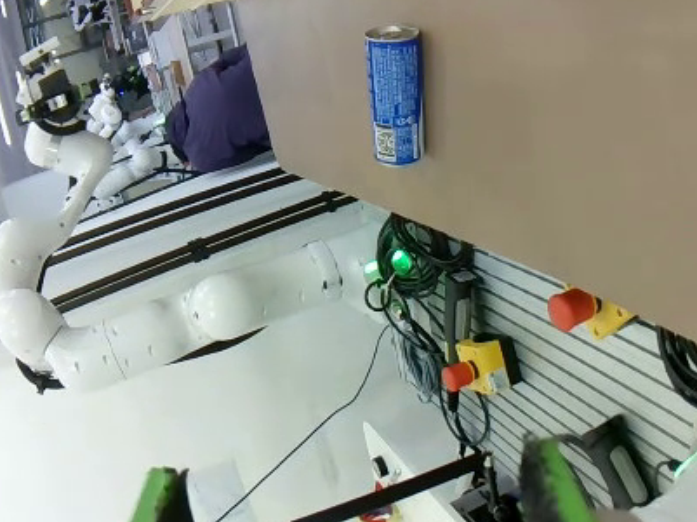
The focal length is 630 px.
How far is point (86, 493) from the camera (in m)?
1.628
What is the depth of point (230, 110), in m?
2.132
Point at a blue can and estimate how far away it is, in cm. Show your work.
Position in the image: (395, 84)
Endpoints: (371, 97), (421, 94)
Size in the image = sqrt((421 - 371)**2 + (97 - 94)**2) = 50 px
Physical size ~ 4.9 cm
Distance from the camera = focal length * physical size / size in the image = 630 * 4.9 / 50 = 61.7 cm
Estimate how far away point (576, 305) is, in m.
0.574
